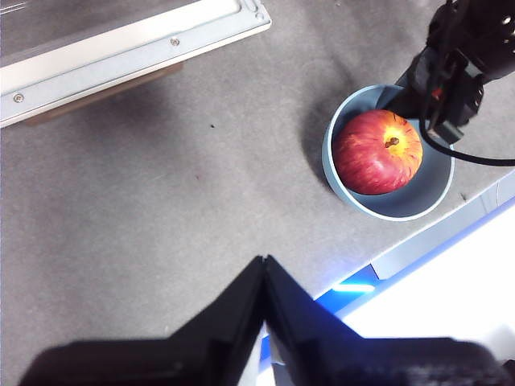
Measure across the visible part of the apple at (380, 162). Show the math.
Physical size: about 7.2 cm
Edge pixels: (361, 113), (392, 191)
Size in the image = sqrt((392 - 361)^2 + (191 - 113)^2) = 84 px
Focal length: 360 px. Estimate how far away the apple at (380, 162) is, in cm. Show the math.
Depth = focal length * physical size / size in the image = 360 * 7.2 / 84 = 30.9 cm
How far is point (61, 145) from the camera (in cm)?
30.4
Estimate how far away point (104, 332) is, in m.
0.289
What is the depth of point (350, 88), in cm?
37.6
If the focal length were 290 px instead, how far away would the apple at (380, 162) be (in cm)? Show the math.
Depth = focal length * physical size / size in the image = 290 * 7.2 / 84 = 24.9 cm
